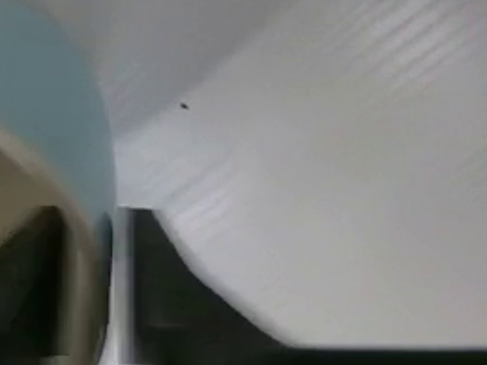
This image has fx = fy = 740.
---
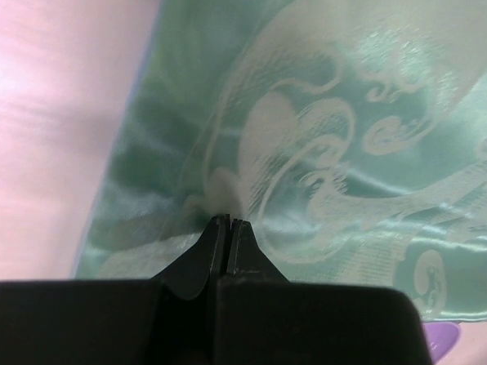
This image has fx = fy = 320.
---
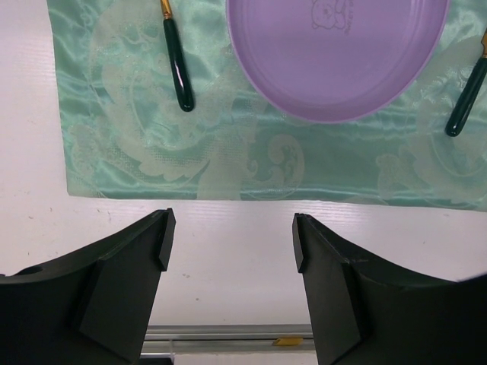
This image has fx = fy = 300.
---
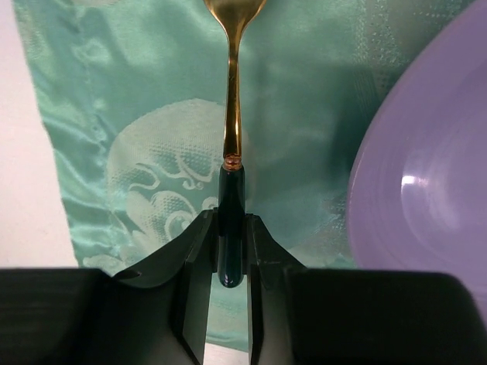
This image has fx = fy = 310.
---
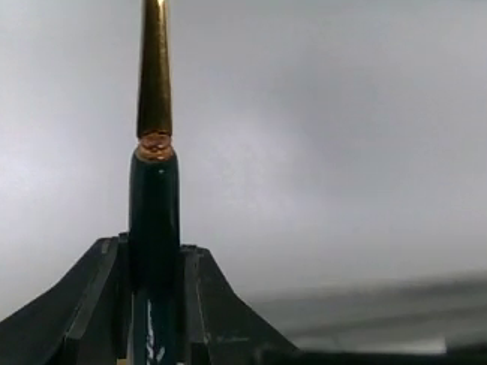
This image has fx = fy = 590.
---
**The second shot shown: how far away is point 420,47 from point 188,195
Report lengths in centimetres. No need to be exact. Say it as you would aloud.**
ten centimetres

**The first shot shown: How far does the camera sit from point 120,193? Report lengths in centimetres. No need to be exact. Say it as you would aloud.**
twenty-three centimetres

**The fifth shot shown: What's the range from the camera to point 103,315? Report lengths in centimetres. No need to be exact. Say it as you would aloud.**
nine centimetres

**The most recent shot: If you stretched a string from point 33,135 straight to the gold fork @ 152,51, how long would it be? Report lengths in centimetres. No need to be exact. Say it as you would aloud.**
eighteen centimetres

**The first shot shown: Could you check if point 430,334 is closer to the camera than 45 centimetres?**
yes

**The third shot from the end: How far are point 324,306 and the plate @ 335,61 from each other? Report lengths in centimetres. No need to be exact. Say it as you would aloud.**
twenty-six centimetres

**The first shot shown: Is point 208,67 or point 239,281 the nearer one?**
point 208,67

